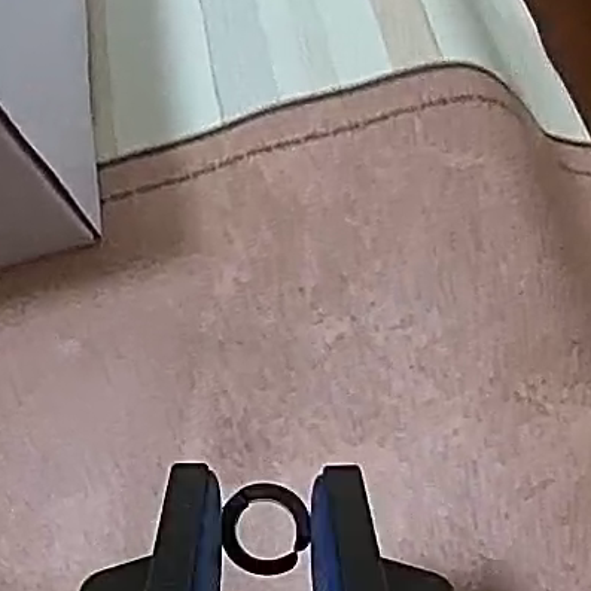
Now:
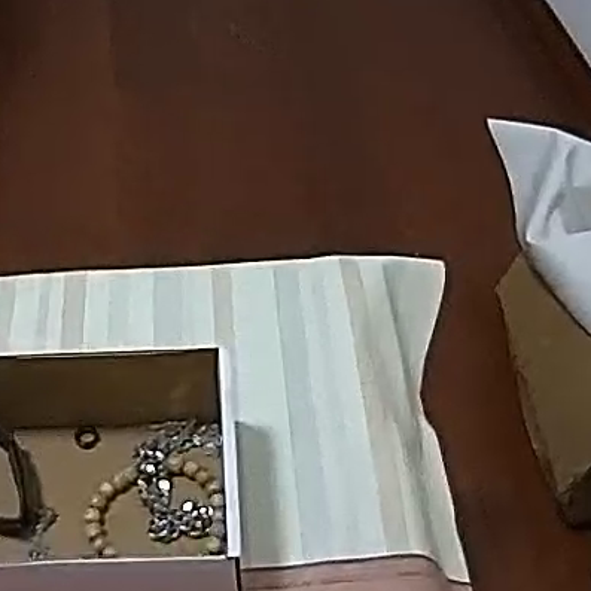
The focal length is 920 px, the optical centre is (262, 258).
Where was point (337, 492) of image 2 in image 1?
out of view
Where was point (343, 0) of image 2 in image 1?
out of view
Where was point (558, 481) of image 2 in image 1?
out of view
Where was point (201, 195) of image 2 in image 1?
out of view
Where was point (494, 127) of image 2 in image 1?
out of view
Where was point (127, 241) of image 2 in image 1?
out of view
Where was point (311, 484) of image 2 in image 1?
out of view
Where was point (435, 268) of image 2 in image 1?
out of view
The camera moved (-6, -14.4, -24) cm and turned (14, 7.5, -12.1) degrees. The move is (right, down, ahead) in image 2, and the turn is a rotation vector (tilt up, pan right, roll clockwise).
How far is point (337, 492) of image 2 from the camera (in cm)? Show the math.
Same point in image 1: out of view, so can't triangulate
Estimated depth ≈ 49.6 cm
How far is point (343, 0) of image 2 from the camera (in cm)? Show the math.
Same point in image 1: out of view, so can't triangulate
Estimated depth ≈ 162.7 cm
